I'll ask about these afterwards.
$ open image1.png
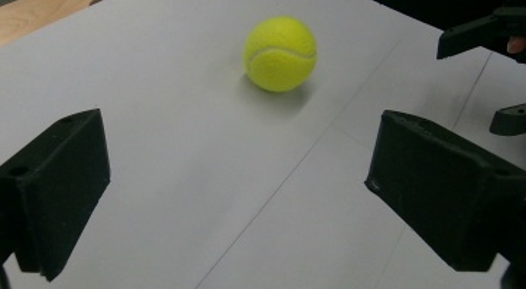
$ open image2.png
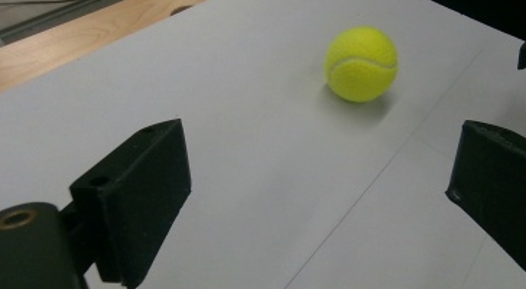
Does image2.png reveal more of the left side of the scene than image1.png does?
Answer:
yes
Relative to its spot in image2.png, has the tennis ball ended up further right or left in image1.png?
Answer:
left
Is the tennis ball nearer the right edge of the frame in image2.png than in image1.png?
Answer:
yes
